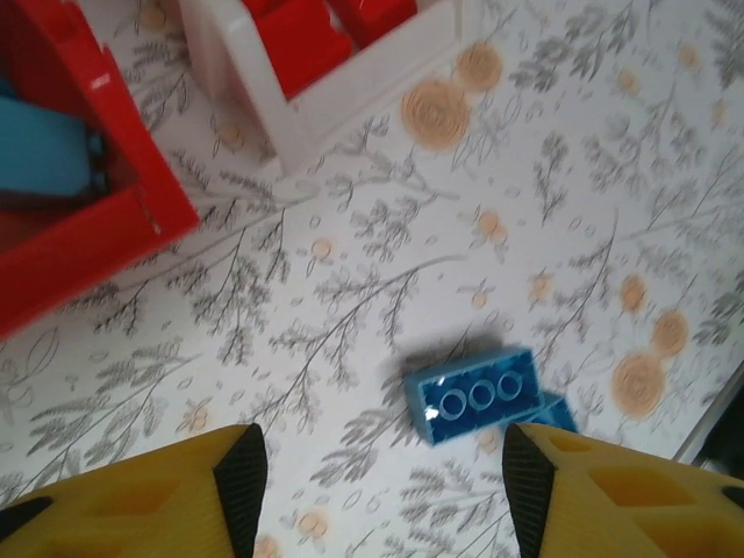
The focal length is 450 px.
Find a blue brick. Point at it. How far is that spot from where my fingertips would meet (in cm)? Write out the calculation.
Where the fingertips would meet: pixel (384, 445), depth ≈ 9.4 cm
Blue brick: pixel (466, 395), depth ≈ 21.7 cm
Ahead = object depth - fingertip depth = 21.7 - 9.4 = 12.3 cm
Right of the fingertips ≈ 4.2 cm
Down from the fingertips ≈ 2.1 cm
Straight-line distance = √(ahead² + right² + down²) = √(12.3² + 4.2² + 2.1²) = 13.2 cm
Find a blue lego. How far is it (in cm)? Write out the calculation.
Pixel: (48, 145)
Opposite edges: (52, 112), (52, 197)
Size in pixels = 197 - 112 = 85 px
Physical size ≈ 3.2 cm
Depth = focal length · physical size / size in pixels = 450 · 3.2 / 85 = 16.9 cm
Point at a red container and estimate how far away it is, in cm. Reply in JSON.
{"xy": [143, 188], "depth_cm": 15.9}
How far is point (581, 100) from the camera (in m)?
0.272
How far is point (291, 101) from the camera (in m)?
0.173
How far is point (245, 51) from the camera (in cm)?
14.6
